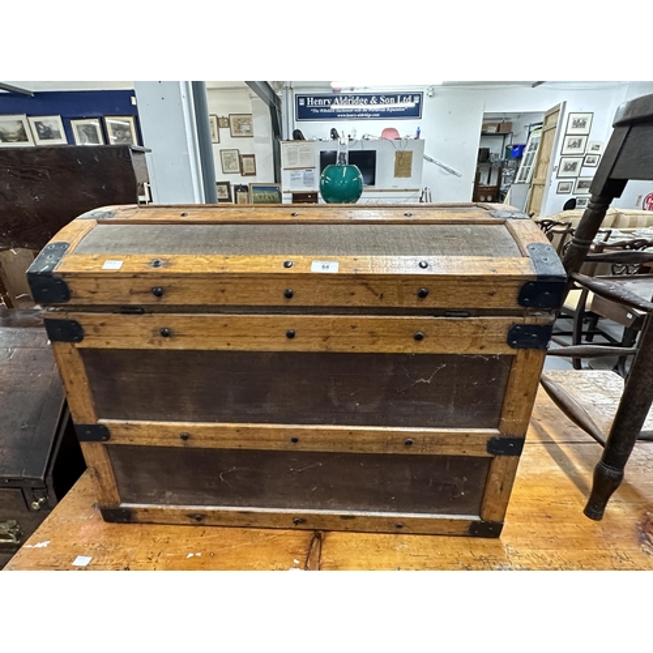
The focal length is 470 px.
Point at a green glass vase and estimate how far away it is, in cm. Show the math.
Location: (341, 179)
Edges: (340, 203), (344, 135)
Apparent size = sqrt((344 - 340)^2 + (203 - 135)^2) = 68 px
Physical size ≈ 28.5 cm
Depth = focal length * physical size / apparent size = 470 * 28.5 / 68 = 197.0 cm
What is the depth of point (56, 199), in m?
1.98
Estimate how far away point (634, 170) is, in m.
1.42
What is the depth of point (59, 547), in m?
1.49
